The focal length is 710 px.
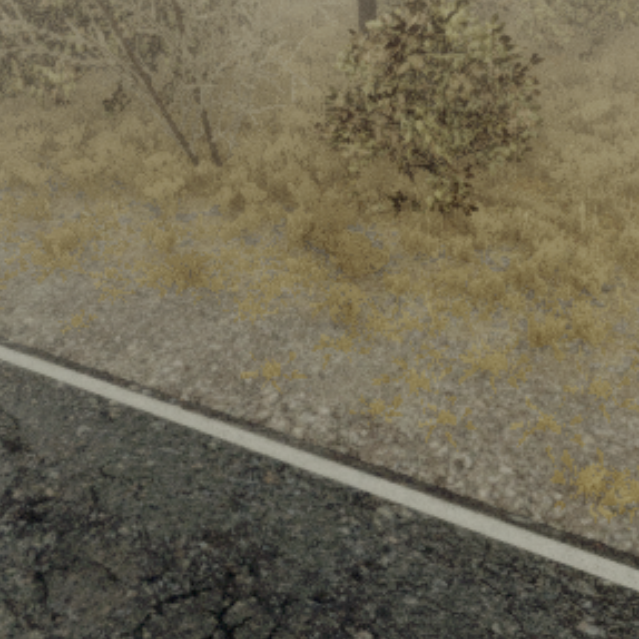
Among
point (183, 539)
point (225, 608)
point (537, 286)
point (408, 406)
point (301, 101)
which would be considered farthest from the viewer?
point (301, 101)

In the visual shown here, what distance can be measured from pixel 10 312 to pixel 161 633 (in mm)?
4855

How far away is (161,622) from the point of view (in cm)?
547

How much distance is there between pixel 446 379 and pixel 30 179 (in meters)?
6.78

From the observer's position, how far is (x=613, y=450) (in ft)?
20.6

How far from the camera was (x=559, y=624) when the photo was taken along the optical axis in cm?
514

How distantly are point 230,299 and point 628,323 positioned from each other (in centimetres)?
435

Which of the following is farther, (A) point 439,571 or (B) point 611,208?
(B) point 611,208

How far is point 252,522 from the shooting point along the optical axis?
601 cm

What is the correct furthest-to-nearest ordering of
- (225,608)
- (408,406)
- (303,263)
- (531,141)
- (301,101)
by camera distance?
(301,101) > (531,141) > (303,263) > (408,406) > (225,608)

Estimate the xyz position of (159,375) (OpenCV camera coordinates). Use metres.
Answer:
(-1.70, 0.57, 7.61)

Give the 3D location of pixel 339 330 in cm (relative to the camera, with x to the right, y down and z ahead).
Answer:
(21, 10, 778)

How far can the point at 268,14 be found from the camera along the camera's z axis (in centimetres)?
1470

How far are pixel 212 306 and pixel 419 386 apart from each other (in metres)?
2.70

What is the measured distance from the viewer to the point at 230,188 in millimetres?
9614

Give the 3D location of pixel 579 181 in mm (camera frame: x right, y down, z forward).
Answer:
(3158, -1697, 8557)

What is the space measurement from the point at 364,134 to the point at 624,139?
3.87 m

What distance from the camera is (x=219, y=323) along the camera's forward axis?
319 inches

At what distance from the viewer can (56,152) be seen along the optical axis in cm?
1200

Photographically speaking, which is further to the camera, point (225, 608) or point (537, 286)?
point (537, 286)

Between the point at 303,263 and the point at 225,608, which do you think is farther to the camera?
the point at 303,263

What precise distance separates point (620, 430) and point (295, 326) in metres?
3.42

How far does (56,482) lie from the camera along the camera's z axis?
6.54 metres
